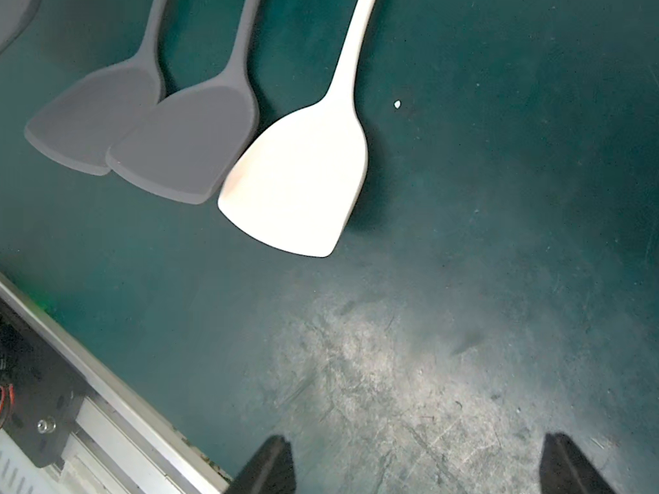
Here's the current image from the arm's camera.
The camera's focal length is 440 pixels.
Prompt: Report the depth value at pixel (187, 103).
Options: 34 cm | 62 cm
Response: 34 cm

Prompt: What's the depth of pixel (328, 352) in this frame?
Options: 29 cm | 15 cm
Response: 29 cm

Prompt: Find the depth of pixel (154, 219).
Options: 37 cm | 81 cm
Response: 37 cm

Prompt: Say which is nearer to the lens: pixel (488, 170) or pixel (261, 399).
Options: pixel (261, 399) | pixel (488, 170)
Response: pixel (488, 170)

Prompt: distance from pixel (634, 114) to pixel (328, 352)?
Options: 10 cm | 15 cm | 22 cm | 7 cm
Response: 22 cm

Prompt: please estimate depth for pixel (515, 344)
Options: 23 cm | 14 cm | 38 cm
Response: 23 cm

